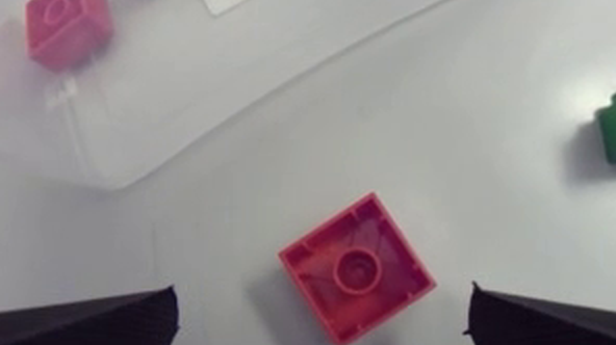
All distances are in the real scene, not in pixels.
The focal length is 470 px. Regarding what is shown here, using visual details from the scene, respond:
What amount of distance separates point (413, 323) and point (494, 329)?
0.157 feet

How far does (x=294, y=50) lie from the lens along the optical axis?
0.507ft

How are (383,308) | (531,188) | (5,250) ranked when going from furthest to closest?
(5,250) → (531,188) → (383,308)

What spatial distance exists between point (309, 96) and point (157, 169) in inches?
2.38

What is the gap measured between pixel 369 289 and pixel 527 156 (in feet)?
0.239

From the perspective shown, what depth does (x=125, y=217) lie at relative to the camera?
16.1cm

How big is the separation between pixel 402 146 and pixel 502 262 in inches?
2.00

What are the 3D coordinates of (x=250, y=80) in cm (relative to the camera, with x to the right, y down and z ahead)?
(-2.0, -3.2, 15.8)

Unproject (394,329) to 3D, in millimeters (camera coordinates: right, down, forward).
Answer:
(27, 49, 140)

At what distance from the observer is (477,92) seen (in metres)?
0.156

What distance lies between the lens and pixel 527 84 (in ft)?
0.505

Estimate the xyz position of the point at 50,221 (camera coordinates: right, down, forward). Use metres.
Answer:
(-0.101, 0.019, 0.166)

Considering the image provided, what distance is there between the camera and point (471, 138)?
0.499 ft

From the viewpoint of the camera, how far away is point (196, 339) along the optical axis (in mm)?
147

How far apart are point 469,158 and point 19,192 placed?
6.93 inches

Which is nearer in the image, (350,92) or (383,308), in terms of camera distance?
(383,308)

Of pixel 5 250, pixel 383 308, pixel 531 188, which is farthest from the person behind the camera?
pixel 5 250

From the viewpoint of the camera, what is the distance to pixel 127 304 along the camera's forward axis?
8.4cm

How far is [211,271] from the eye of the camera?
15.2 centimetres

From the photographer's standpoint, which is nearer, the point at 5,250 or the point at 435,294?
the point at 435,294

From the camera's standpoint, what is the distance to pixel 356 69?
0.536ft

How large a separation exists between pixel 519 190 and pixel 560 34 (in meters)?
0.066
